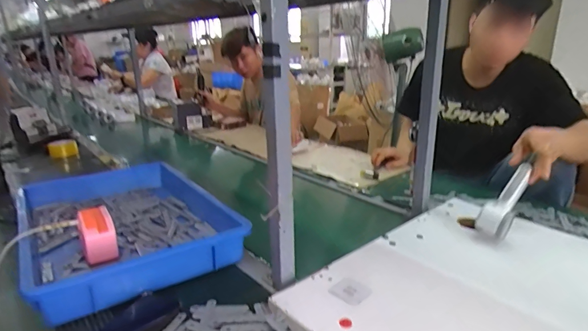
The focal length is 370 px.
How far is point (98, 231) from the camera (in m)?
0.722
